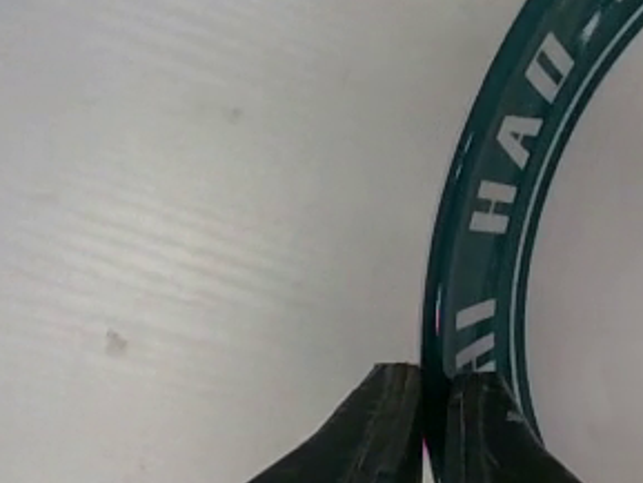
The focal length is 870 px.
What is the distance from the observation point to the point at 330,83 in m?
0.209

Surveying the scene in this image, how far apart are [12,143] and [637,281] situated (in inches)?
6.08

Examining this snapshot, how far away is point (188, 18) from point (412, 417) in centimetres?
12.2

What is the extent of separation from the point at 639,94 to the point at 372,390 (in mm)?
109

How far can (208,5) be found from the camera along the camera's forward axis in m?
0.205

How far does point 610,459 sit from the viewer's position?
221mm

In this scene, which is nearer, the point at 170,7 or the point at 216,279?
the point at 170,7

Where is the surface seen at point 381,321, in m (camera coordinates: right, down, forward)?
(0.016, 0.021, 0.229)

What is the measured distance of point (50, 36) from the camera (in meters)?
0.211

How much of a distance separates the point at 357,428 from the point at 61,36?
138 mm

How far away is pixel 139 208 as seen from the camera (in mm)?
224

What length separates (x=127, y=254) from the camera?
0.749ft

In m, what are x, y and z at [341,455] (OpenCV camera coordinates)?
(0.002, 0.024, 0.100)

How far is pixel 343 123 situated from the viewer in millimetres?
211

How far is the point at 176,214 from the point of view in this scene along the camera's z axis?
0.732 feet

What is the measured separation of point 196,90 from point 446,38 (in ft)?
0.194

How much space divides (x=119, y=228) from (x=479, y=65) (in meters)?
0.097

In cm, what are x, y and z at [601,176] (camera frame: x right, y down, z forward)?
(6.6, -1.5, 19.9)

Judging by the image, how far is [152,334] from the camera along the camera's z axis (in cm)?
23.5
